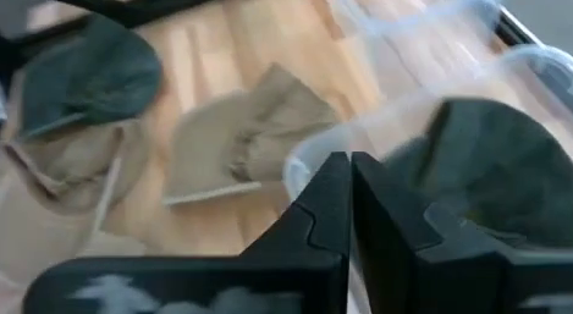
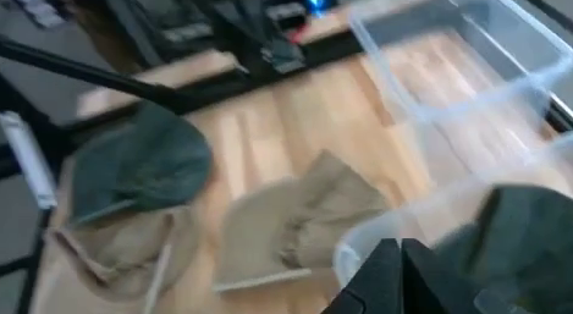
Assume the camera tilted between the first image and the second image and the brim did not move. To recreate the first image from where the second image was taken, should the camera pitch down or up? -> down
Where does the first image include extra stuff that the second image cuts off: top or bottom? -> bottom
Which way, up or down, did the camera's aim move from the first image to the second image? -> up
